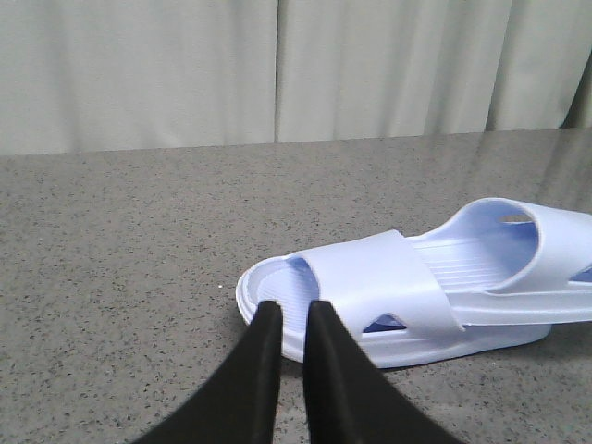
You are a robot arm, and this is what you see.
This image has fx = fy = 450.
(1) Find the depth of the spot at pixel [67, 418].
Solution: Somewhere near 9.7 inches.
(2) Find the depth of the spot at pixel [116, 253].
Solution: Somewhere near 14.8 inches.
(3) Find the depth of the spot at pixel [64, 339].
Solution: Somewhere near 11.5 inches.
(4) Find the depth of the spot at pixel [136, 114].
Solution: Somewhere near 21.9 inches.
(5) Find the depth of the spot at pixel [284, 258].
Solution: Somewhere near 13.3 inches.
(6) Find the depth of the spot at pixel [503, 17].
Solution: Somewhere near 27.5 inches.
